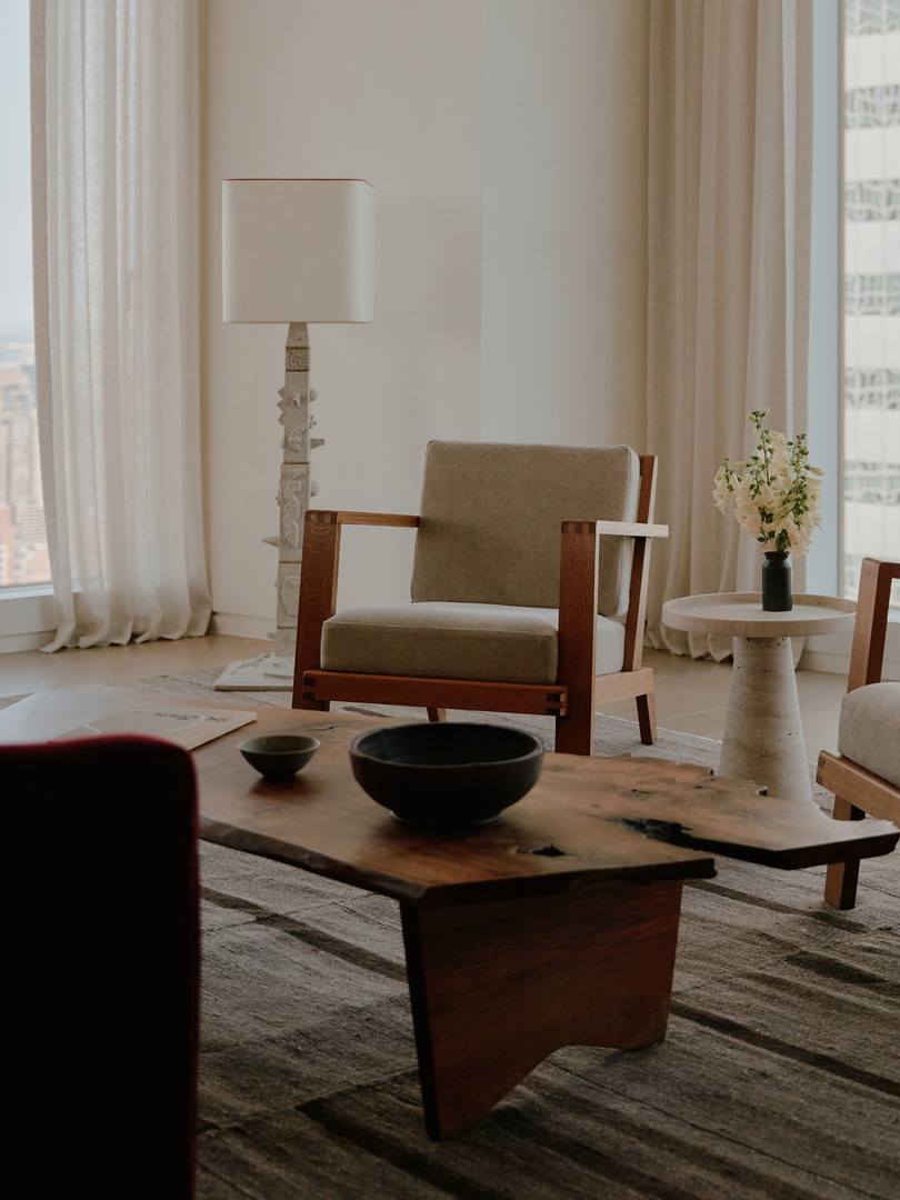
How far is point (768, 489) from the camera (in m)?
2.98
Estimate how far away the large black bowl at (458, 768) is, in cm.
149.3
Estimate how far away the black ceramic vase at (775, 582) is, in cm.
296.5
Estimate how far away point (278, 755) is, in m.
1.75
